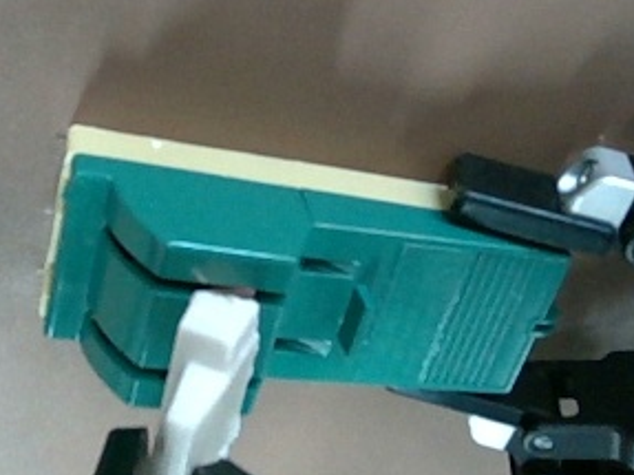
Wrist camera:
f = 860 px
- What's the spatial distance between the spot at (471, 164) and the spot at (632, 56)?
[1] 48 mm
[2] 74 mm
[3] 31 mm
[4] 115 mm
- 1
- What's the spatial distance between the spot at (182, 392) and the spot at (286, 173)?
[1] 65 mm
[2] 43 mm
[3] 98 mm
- 1
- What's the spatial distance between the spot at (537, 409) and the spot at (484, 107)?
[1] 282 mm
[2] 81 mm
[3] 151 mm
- 2
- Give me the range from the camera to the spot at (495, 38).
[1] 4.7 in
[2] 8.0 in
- 2
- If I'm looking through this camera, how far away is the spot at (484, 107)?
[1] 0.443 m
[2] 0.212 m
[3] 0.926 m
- 2
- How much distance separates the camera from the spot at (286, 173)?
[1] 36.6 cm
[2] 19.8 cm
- 2
